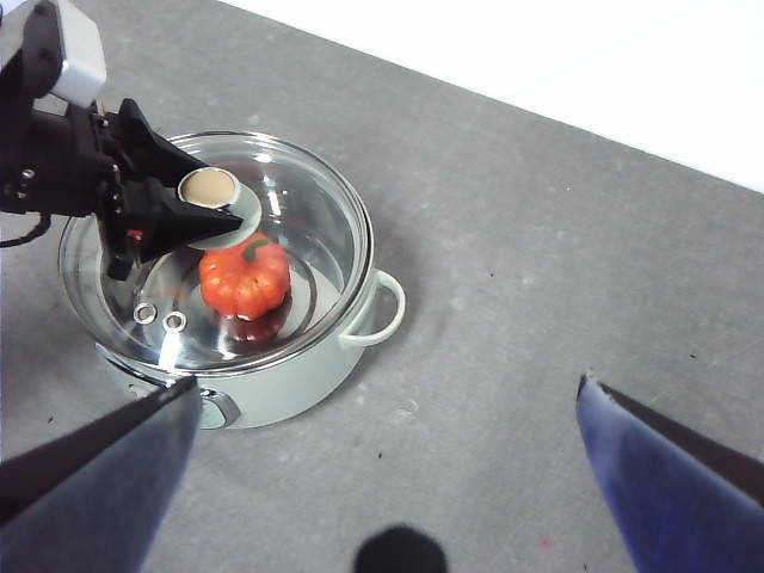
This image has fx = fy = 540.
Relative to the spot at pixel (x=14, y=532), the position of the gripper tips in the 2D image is higher.
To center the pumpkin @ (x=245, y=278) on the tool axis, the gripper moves 12.3 centimeters left and 8.8 centimeters down.
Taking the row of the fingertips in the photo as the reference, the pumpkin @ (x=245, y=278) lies above it.
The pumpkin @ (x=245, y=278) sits 34.6 centimeters from the gripper's fingertips.
